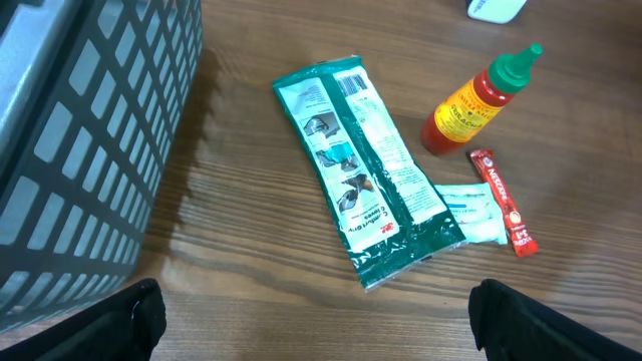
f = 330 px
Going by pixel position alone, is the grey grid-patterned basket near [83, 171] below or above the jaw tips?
above

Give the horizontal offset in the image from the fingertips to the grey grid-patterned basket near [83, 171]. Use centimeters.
left 14.1 centimeters

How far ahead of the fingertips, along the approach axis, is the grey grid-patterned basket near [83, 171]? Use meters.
0.102 meters

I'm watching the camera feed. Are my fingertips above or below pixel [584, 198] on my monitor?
below

